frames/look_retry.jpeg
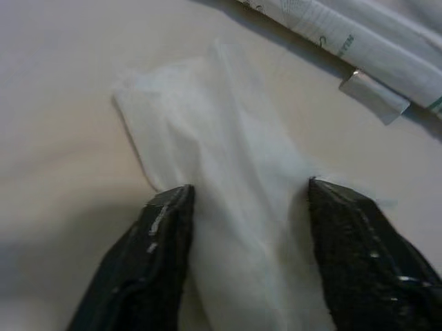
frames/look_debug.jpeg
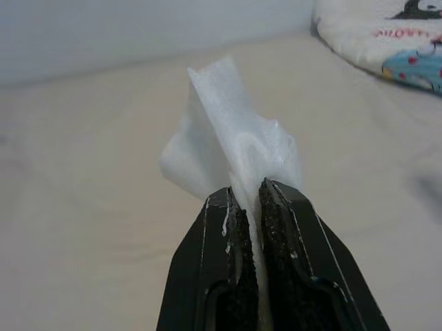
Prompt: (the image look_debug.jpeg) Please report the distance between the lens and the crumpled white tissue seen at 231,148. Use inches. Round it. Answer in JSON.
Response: {"estimate_in": 4}

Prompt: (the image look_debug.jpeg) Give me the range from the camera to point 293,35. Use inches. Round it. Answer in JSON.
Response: {"estimate_in": 32}

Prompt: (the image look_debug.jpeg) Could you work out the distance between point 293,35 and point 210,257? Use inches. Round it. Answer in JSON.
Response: {"estimate_in": 35}

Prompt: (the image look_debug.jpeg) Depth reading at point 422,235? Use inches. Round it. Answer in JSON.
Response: {"estimate_in": 13}

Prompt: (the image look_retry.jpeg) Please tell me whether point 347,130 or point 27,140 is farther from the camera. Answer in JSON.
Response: {"estimate": "point 347,130"}

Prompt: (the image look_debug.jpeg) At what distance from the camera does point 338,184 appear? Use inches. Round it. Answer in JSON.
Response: {"estimate_in": 15}

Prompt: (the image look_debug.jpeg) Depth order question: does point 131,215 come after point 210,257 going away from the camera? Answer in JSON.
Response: {"estimate": true}

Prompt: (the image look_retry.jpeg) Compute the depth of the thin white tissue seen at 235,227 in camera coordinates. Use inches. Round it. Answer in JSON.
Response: {"estimate_in": 4}

